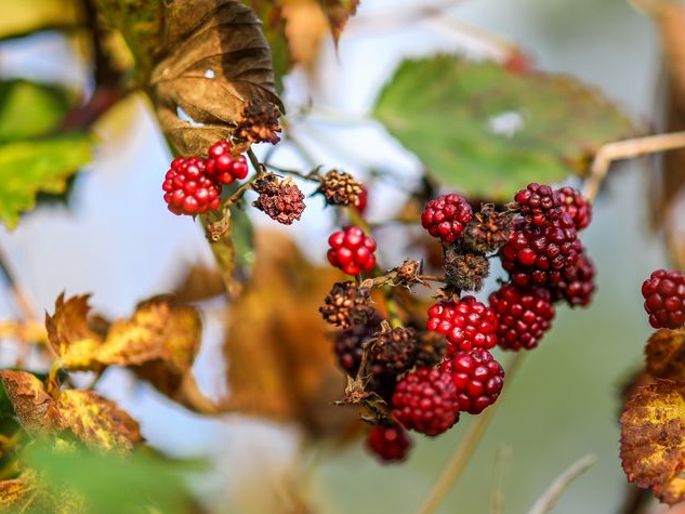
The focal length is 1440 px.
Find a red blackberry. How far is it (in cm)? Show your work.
Location: (463, 324)
Opposite edges: (427, 313), (495, 332)
Apparent size = √((495 − 427)² + (332 − 313)²) = 71 px
Physical size ≈ 1.3 cm
Depth = focal length × physical size / apparent size = 1440 × 1.3 / 71 = 26.4 cm
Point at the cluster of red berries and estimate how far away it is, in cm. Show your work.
Location: (463, 319)
Opposite edges: (368, 447), (576, 192)
Apparent size = √((576 − 368)² + (447 − 192)²) = 329 px
Physical size ≈ 6.0 cm
Depth = focal length × physical size / apparent size = 1440 × 6.0 / 329 = 26.3 cm
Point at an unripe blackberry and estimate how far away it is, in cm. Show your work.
Location: (541, 252)
Opposite edges: (506, 269), (577, 233)
Apparent size = √((577 − 506)² + (269 − 233)²) = 80 px
Physical size ≈ 1.5 cm
Depth = focal length × physical size / apparent size = 1440 × 1.5 / 80 = 27.0 cm
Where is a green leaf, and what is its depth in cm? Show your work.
Location: (495, 122)
Opposite edges: (376, 109), (633, 133)
Apparent size = √((633 − 376)² + (133 − 109)²) = 258 px
Physical size ≈ 6.5 cm
Depth = focal length × physical size / apparent size = 1440 × 6.5 / 258 = 36.3 cm
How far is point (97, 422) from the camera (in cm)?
27.0
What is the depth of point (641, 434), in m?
0.27
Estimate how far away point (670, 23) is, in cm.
43.6
